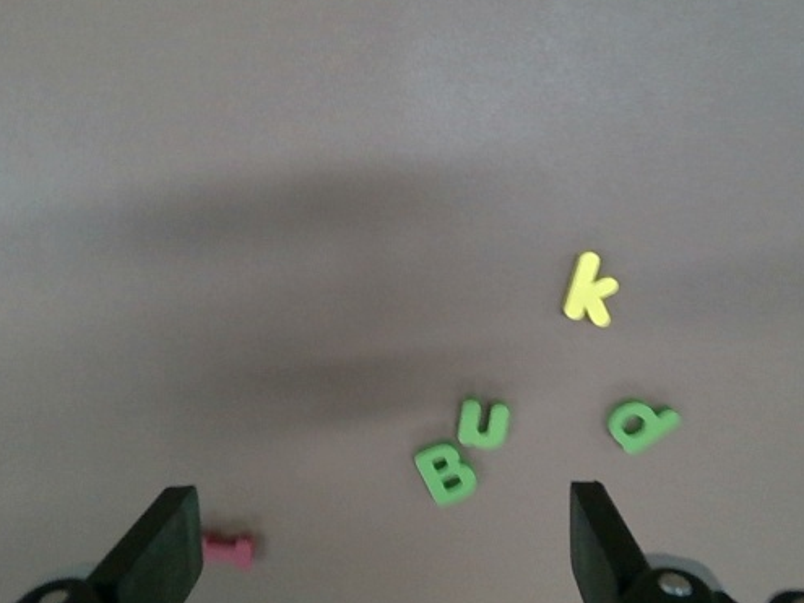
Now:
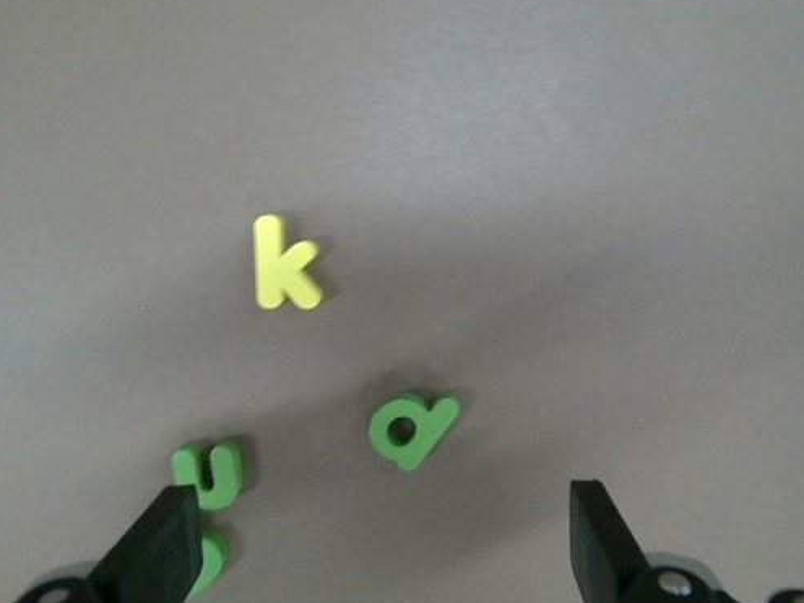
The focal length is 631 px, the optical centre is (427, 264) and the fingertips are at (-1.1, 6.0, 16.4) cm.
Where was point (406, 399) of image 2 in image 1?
[642, 403]
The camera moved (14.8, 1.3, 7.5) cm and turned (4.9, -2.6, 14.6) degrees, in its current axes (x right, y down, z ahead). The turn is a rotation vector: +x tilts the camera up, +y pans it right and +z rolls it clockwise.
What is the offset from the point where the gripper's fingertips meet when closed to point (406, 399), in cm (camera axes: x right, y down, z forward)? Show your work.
Match in image 1: (642, 403)
Lens distortion: small
Without the rotation = (642, 403) rotated by (-4.9, 2.6, -14.6) degrees = (715, 398)
Parallax in x = 715 - 406 = 309 px
Pixels from centre = 715 - 427 = 288 px
Depth = (focal length × move right - pixels from centre × move ahead) / parallax = (631 × 14.8 - 288 × 7.5) / 309 = (9338.8 - 2160) / 309 = 7178.8 / 309 = 23.2 cm
Right of the camera = (x - centre x) × depth / focal length = (406 - 427) × 23.2 / 631 = -0.8 cm
Down from the camera = (y - centre y) × depth / focal length = (399 - 264) × 23.2 / 631 = 5.0 cm
Offset = (right, down, depth) - fingertips = (-0.8, 5.0, 23.2) - (-1.1, 6.0, 16.4) = (0.3, -1.0, 6.8) cm
Is that point where the fingertips would close? no
